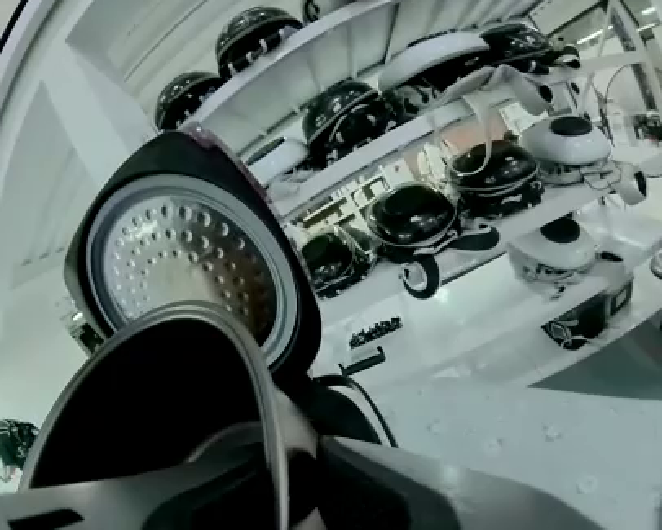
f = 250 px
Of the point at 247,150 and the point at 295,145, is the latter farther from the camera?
no
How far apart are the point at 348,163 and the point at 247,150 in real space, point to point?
82.4 cm
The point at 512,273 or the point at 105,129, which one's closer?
the point at 105,129
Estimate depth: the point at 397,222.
93.2 cm
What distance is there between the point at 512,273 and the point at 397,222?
77.3 cm
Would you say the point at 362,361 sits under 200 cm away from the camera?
yes
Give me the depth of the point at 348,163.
76.6 cm
